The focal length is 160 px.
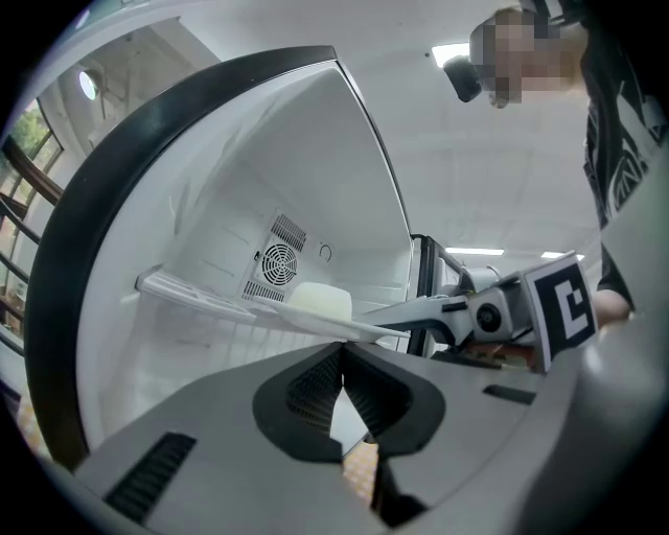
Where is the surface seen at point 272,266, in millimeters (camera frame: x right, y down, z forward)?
(-121, 0, 284)

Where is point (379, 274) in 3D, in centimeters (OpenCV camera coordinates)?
(10.4, 1.7, 37.5)

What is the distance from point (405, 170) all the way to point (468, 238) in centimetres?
223.8

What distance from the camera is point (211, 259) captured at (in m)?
0.202

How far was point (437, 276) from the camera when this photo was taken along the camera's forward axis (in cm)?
33.0

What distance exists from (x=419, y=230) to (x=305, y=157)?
3.934m

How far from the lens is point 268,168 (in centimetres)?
23.7

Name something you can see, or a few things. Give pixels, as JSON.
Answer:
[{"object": "plate", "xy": [315, 323]}]

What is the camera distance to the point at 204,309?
77 millimetres

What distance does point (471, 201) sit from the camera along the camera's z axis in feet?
7.691

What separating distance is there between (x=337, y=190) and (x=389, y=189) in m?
0.090

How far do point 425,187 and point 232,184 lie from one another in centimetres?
325.8

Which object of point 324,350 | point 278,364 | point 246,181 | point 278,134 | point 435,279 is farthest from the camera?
point 435,279

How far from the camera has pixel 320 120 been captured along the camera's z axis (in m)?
0.153

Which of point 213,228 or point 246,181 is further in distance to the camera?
point 246,181

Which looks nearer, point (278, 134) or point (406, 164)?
point (278, 134)

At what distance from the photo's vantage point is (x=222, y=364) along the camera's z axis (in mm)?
208

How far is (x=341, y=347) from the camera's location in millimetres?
99
